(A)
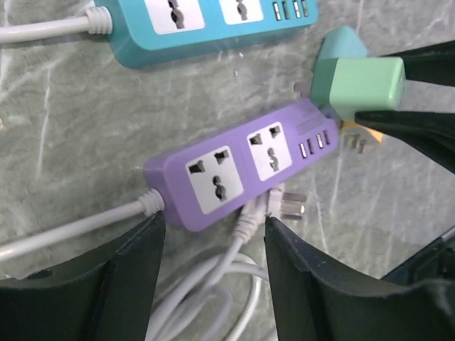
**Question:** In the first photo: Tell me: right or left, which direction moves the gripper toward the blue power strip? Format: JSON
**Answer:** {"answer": "left"}

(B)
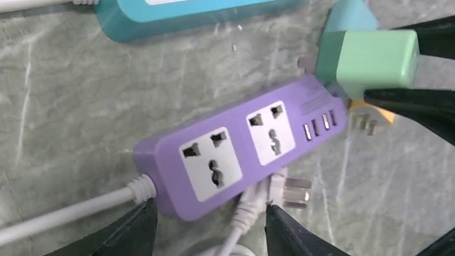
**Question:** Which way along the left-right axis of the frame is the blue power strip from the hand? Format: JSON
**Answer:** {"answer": "left"}

